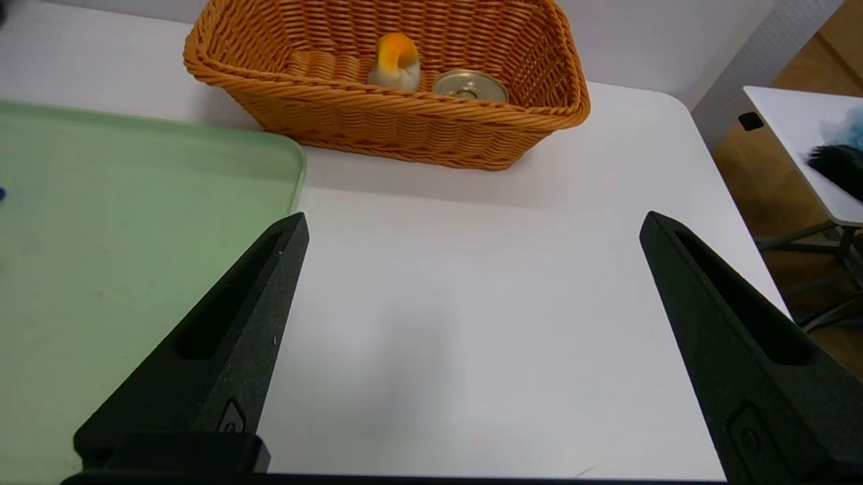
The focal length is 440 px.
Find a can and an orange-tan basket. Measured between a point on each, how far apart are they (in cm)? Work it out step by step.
Can: pixel (462, 83), depth ~ 38.7 cm
Orange-tan basket: pixel (283, 51), depth ~ 42.5 cm
Difference across the image ~ 17.8 cm
Depth difference = 42.5 - 38.7 = 3.8 cm
Distance = sqrt(difference across the image**2 + depth difference**2) = sqrt(17.8**2 + 3.8**2) = 18.2 cm
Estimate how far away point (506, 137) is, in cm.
34.0
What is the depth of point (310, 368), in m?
0.27
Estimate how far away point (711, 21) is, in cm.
45.8
